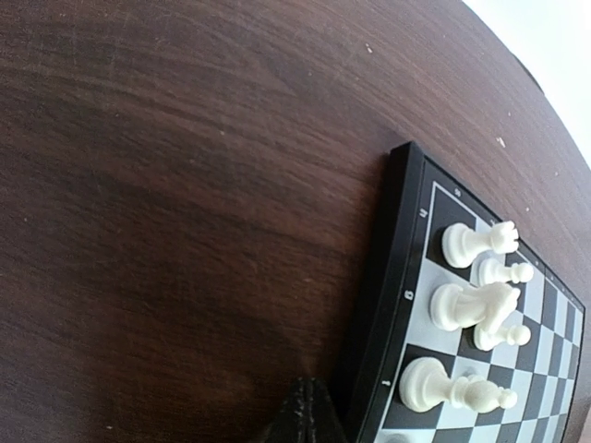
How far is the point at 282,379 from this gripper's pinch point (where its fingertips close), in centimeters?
0.9

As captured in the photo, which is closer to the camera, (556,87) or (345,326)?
(345,326)

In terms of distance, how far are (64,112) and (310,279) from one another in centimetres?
10.1

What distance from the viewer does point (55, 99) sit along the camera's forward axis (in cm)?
7.3

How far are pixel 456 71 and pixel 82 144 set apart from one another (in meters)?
0.22

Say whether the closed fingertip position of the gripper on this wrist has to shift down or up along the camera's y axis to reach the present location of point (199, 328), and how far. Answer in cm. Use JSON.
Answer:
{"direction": "up", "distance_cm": 2.4}

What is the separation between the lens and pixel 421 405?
0.10m

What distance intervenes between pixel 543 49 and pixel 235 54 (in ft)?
1.30

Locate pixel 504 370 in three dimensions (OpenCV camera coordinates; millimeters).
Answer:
(108, 75, 132)

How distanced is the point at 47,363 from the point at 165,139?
7.8 cm

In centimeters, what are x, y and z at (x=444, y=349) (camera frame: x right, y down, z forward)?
(5.7, 4.8, 11.1)

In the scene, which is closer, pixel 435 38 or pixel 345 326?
pixel 345 326

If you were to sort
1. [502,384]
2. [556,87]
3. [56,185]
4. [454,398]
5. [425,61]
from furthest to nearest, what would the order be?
[556,87] > [425,61] > [502,384] > [454,398] > [56,185]

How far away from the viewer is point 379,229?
0.383 ft

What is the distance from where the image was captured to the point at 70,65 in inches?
2.99

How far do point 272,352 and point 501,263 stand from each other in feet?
0.41

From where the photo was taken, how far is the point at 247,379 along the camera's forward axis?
8.9 cm

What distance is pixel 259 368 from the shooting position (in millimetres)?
92

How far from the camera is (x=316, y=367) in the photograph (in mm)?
100

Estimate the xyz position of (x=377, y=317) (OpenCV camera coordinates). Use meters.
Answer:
(0.025, 0.030, 0.102)

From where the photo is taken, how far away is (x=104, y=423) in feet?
0.22

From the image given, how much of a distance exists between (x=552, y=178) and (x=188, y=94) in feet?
1.08

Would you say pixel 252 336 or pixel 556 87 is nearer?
pixel 252 336

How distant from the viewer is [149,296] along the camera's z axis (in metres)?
0.08

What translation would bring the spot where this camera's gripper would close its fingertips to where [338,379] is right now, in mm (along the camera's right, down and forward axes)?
(11, -1, 6)

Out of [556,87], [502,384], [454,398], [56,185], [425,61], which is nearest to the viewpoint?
[56,185]

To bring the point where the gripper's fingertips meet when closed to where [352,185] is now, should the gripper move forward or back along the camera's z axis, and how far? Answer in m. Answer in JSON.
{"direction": "forward", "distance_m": 0.026}
